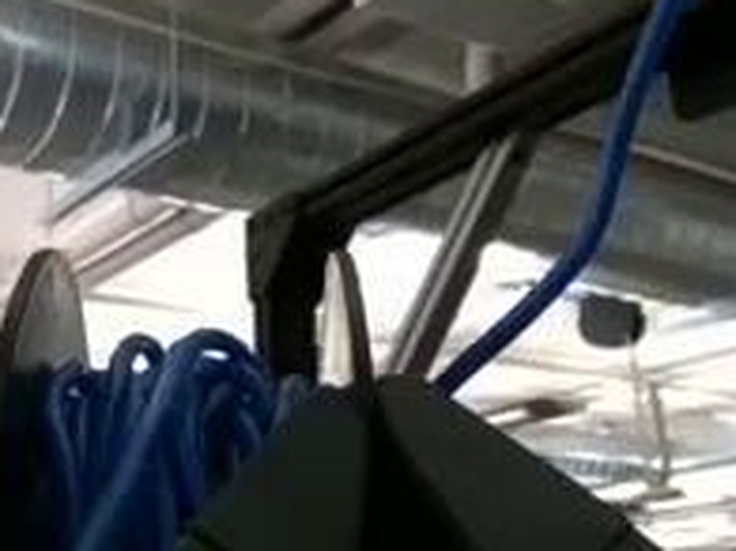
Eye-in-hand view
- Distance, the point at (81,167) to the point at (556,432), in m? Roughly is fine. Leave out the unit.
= 2.6
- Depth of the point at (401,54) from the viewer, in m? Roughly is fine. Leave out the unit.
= 3.4
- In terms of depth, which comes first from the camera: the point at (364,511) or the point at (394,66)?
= point at (364,511)
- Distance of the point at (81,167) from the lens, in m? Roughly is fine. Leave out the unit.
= 3.0
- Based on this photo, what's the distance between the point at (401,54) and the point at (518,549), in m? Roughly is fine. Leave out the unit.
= 3.4
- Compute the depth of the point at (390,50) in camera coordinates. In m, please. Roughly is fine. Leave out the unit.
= 3.4
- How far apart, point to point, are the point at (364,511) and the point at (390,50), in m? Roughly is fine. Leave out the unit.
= 3.4
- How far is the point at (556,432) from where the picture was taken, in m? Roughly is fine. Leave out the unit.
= 5.0
